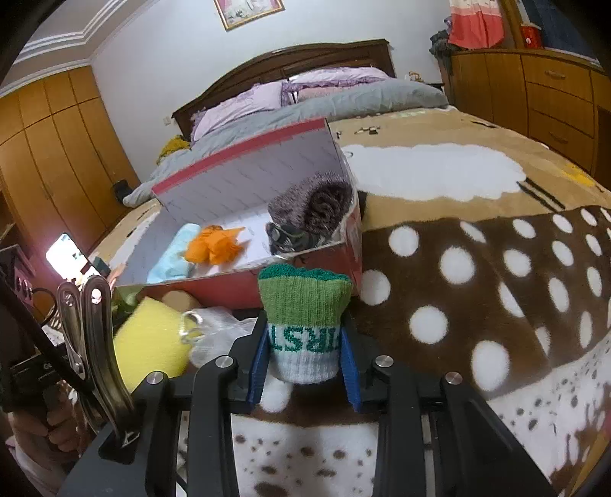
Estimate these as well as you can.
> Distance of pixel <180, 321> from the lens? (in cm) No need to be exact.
13
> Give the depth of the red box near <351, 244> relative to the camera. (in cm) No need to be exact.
14
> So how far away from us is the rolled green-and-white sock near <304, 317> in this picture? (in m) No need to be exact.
0.09
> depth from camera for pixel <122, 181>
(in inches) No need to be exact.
75
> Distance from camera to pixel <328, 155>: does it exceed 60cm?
no
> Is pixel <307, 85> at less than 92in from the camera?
yes
